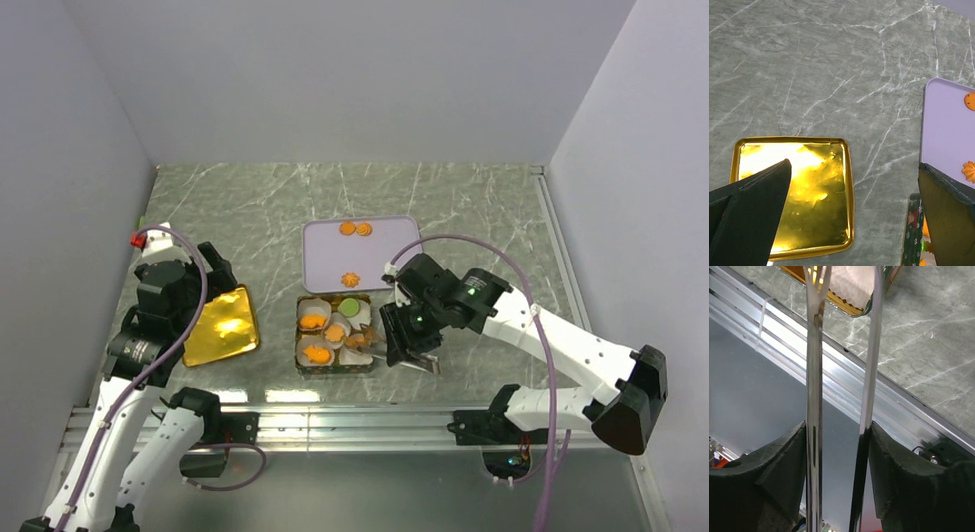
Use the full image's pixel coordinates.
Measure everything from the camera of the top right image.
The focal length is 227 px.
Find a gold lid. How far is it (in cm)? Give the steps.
Pixel: (811, 196)
Edges: (787, 137), (797, 257)
Span in the image = √((797 − 787)² + (257 − 137)²) = 120 px
True span ≈ 18.1 cm
Depth = focal length × true span ÷ span in the image = 227 × 18.1 ÷ 120 = 34.2 cm
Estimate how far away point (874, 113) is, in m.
0.43
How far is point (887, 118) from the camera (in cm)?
43.0
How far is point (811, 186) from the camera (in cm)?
35.7
